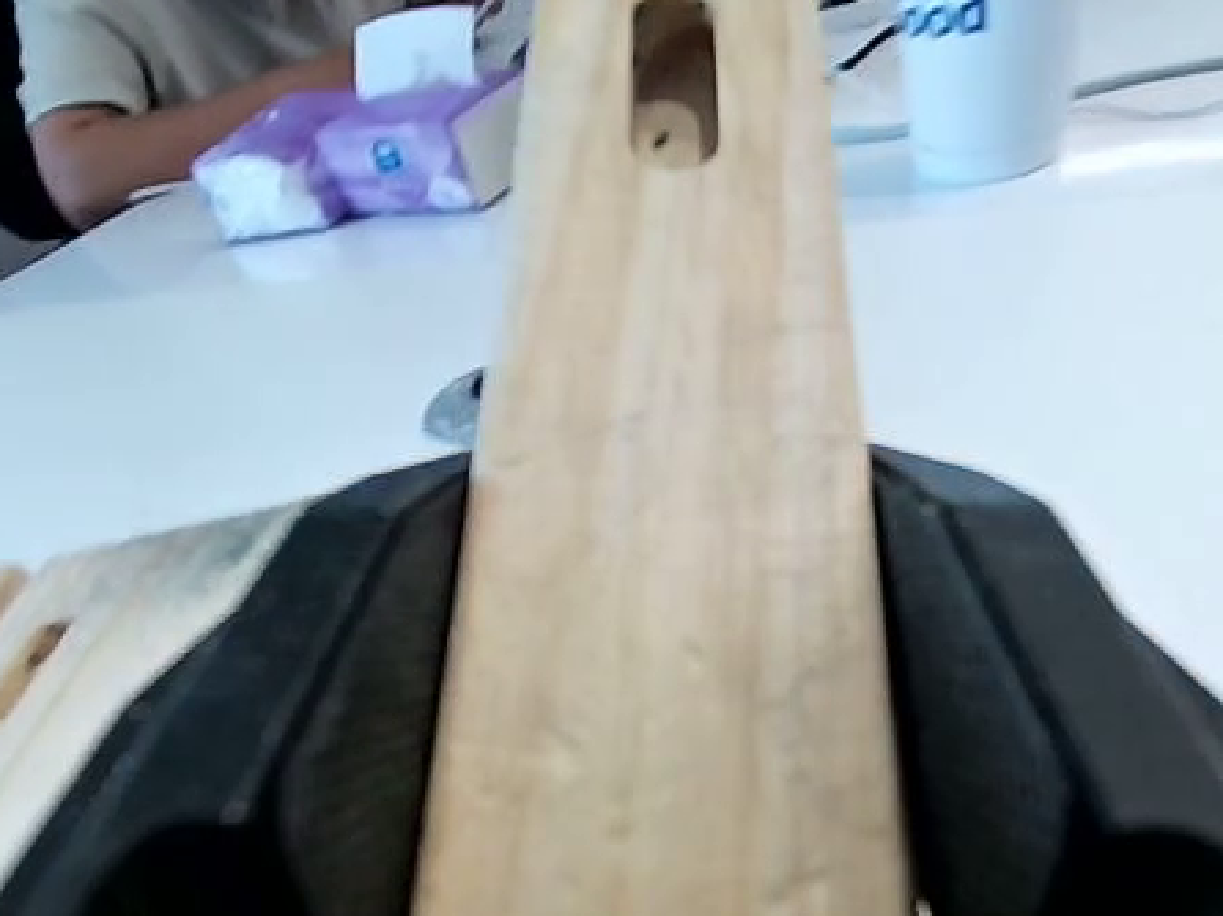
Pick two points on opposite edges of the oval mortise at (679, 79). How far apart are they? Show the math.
Real size ≈ 1.0 cm
Edges: (634, 79), (714, 79)
Size in the image = 714 - 634 = 80 px
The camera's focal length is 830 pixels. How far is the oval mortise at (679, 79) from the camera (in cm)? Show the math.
Distance from the camera = focal length · real size / size in the image = 830 · 1.0 / 80 = 10.4 cm
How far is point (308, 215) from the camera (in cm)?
50.8
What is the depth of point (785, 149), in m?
0.10
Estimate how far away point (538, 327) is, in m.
0.09
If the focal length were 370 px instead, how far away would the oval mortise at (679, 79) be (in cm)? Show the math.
Distance from the camera = focal length · real size / size in the image = 370 · 1.0 / 80 = 4.6 cm
